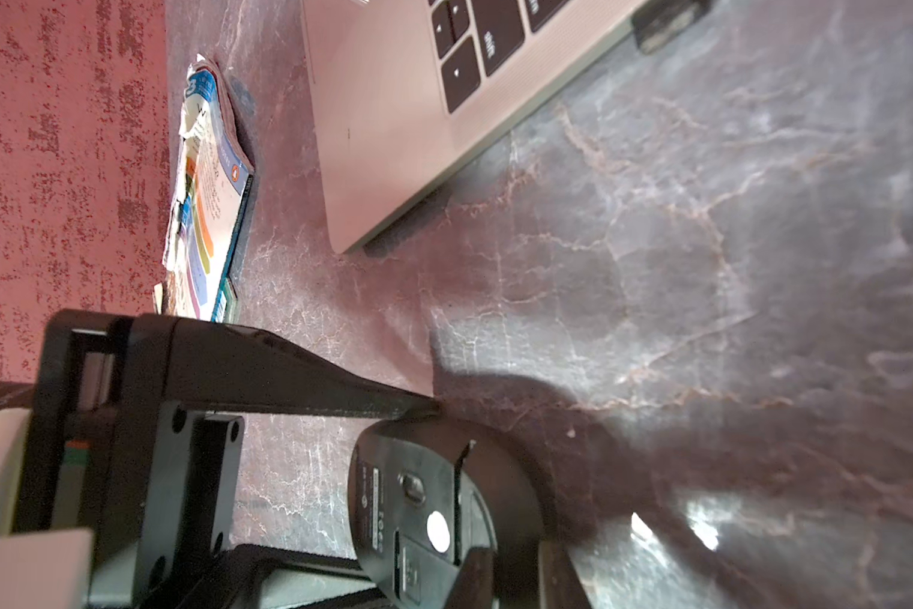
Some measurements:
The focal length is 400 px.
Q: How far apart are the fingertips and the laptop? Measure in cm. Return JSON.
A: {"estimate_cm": 14.9}
